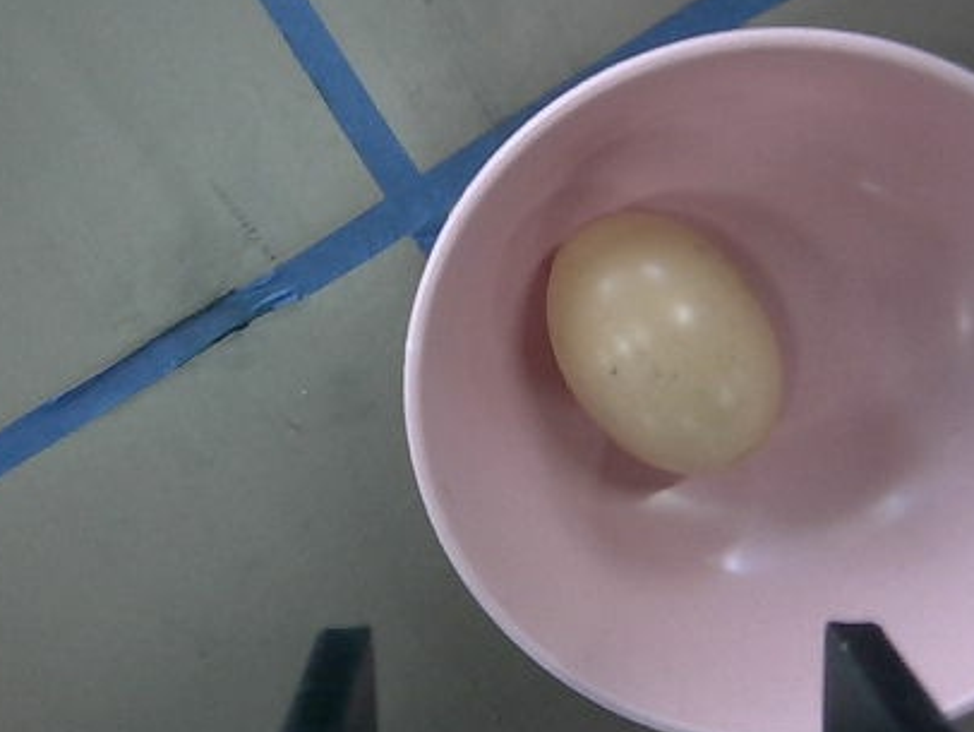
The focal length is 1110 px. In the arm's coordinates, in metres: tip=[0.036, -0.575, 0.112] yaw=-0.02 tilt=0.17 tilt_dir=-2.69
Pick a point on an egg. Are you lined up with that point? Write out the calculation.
Egg: at (663, 344)
Spot straight below the gripper: (625, 459)
Offset right in the picture ≈ 0.008 m
Offset up in the picture ≈ 0.032 m
Picture right, in the arm's axes = (cos(yaw), sin(yaw)) = (cos(-0.02), sin(-0.02)) = (1.000, -0.020)
Picture up, in the arm's axes = (-sin(yaw), cos(yaw)) = (0.020, 1.000)
Move = offset right * picture right + offset up * picture up = 0.008 * (1.000, -0.020) + 0.032 * (0.020, 1.000) = (0.009, 0.032) m
Goal = tip + move = (0.036, -0.575) + (0.009, 0.032) = (0.045, -0.543) m
Distance to move = sqrt(0.009^2 + 0.032^2) = 0.033 m
Lined up (within 0.02 m)? 0.033 >= 0.02, so no
